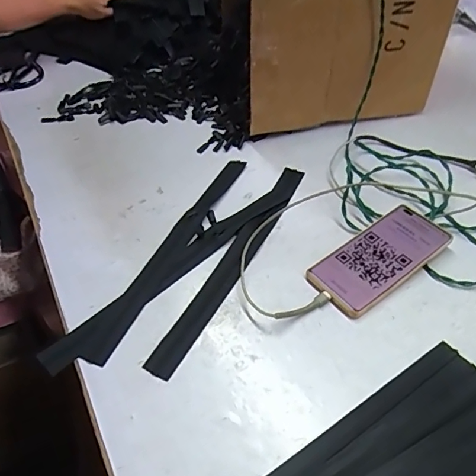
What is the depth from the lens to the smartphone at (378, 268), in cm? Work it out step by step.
Opposite edges: (332, 302), (432, 222)
Actual size across the line of sight ≈ 14.8 cm
Apparent size = √((432 - 332)² + (302 - 222)²) = 128 px
Focal length ≈ 440 px
Distance = focal length × actual size / apparent size = 440 × 14.8 / 128 = 50.9 cm
